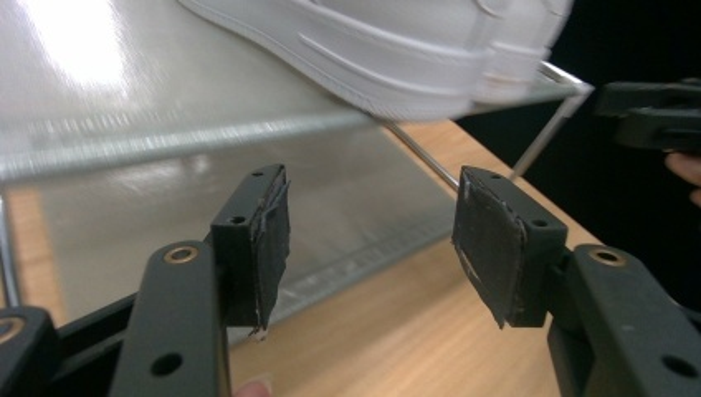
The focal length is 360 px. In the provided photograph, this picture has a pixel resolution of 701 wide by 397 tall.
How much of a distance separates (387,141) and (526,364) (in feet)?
1.12

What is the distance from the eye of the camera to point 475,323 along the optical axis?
36.0 centimetres

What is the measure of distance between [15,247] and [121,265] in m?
0.07

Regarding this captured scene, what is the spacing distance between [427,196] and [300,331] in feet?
0.85

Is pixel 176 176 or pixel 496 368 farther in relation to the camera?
pixel 176 176

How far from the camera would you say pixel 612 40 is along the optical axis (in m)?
0.87

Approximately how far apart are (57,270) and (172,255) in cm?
27.7

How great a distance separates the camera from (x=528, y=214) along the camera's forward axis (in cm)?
8.2

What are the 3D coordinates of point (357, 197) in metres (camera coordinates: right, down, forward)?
(0.009, -0.001, 0.435)

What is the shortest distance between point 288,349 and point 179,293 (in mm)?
247

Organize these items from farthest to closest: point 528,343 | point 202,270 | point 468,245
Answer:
point 528,343 → point 468,245 → point 202,270

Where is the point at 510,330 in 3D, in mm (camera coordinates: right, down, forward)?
(164, 135, 368)

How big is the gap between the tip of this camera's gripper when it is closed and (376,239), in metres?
0.29

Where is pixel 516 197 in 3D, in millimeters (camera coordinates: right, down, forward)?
(41, 0, 89)

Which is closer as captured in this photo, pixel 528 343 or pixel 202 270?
pixel 202 270

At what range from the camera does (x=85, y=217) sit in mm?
310

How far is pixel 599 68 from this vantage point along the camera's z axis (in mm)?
903

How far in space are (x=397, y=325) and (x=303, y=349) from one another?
0.303ft

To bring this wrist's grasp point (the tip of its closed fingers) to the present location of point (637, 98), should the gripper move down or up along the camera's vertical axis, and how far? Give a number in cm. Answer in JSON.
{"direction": "up", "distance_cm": 8.4}

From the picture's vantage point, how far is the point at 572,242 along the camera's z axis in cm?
51.1

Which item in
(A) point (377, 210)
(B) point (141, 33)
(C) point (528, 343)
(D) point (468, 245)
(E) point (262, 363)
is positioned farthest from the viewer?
(A) point (377, 210)

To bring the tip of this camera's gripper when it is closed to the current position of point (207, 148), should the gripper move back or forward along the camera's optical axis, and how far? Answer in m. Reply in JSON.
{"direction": "forward", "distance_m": 0.025}

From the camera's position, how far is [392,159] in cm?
51.8

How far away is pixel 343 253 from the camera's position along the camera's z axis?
14.49 inches

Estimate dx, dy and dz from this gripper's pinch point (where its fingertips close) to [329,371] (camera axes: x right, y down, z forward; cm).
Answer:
(-2.6, 12.9, 17.0)

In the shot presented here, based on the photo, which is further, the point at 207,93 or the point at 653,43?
the point at 653,43

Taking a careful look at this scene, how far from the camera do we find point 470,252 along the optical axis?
0.338 feet
